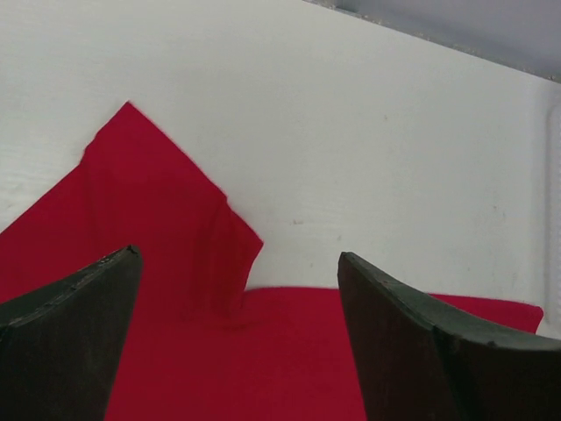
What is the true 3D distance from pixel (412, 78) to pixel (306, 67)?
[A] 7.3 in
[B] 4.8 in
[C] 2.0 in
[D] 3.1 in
B

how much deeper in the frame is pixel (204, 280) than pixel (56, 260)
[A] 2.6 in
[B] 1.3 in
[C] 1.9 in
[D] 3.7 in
C

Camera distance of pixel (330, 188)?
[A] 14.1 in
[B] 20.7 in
A

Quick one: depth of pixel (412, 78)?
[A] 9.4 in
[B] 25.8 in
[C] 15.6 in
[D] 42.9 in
C

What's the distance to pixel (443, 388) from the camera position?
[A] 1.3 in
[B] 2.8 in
B

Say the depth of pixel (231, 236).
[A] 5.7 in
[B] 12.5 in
B

